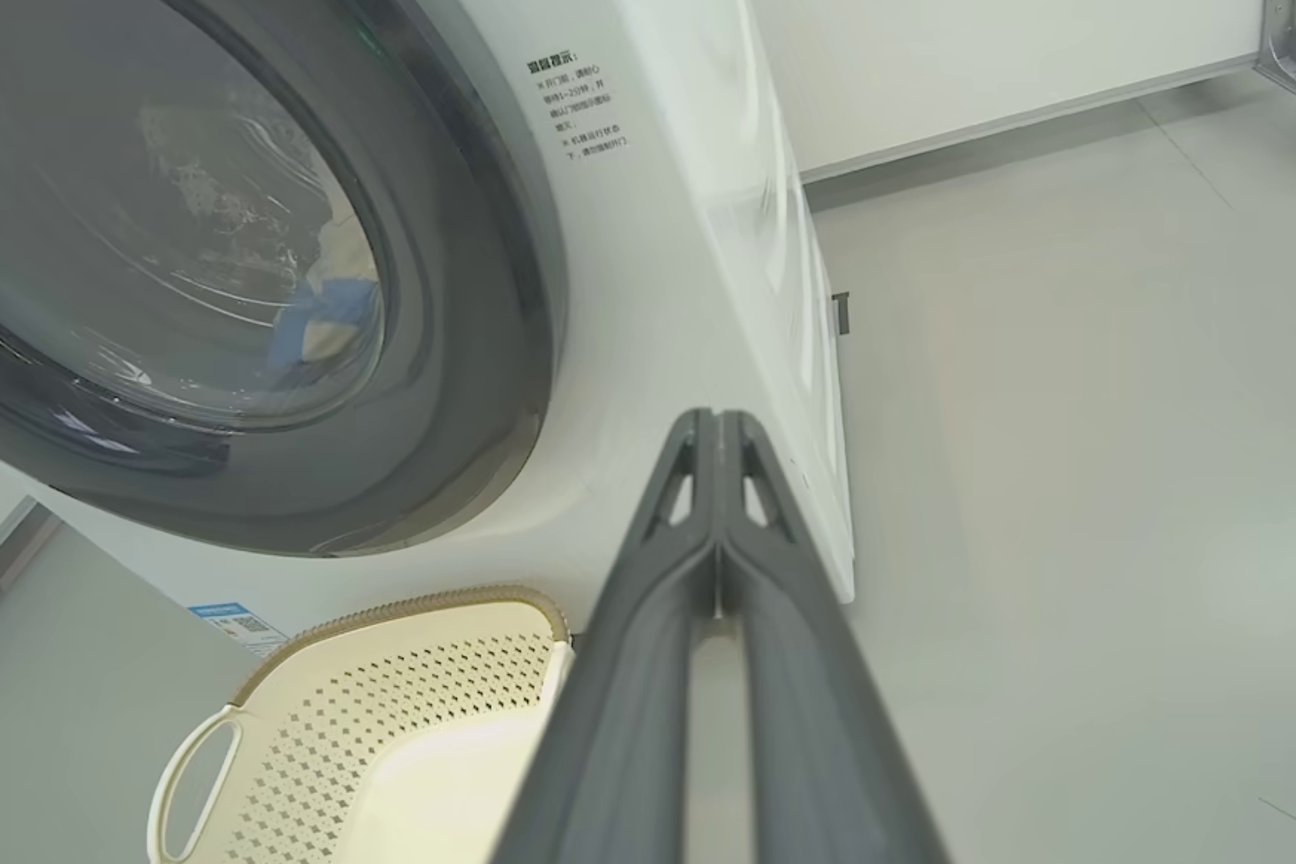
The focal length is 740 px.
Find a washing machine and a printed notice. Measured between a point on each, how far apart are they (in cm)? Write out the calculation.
Washing machine: at (269, 184), depth ≈ 37.1 cm
Printed notice: at (573, 88), depth ≈ 29.2 cm
Difference across the image ≈ 16.7 cm
Depth difference = 37.1 − 29.2 = 7.9 cm
Total distance = √(difference across the image² + depth difference²) = √(16.7² + 7.9²) = 18.5 cm
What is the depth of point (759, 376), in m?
0.385
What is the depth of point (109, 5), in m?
0.299
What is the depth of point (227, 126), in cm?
34.6
